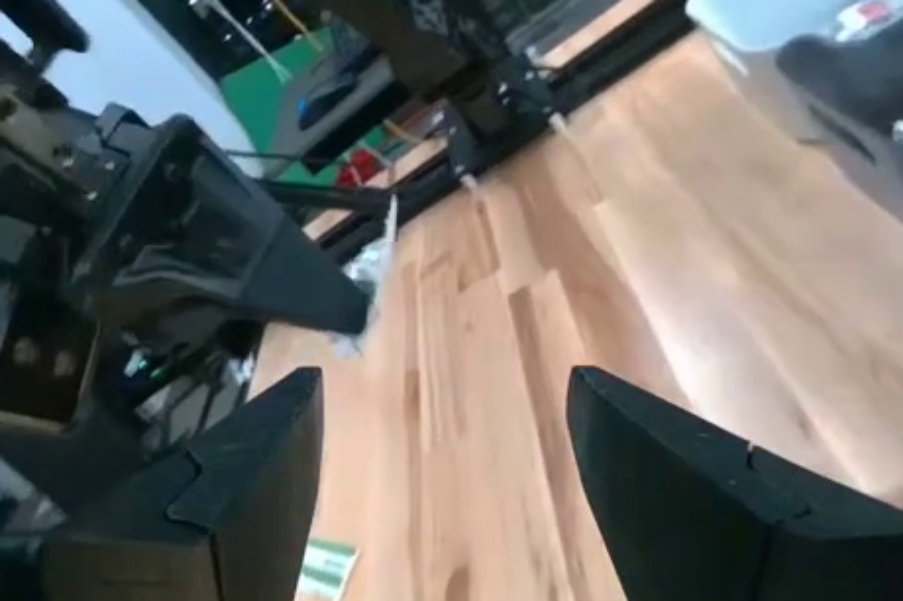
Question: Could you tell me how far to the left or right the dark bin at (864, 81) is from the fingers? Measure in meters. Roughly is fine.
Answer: It comes to 0.26 m to the right.

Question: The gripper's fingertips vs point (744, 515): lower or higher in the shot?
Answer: The gripper's fingertips are higher in the shot.

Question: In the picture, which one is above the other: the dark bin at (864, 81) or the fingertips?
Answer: The dark bin at (864, 81) appears above the fingertips in the picture.

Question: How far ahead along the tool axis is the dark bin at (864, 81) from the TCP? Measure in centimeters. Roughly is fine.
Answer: Approx. 28 cm.

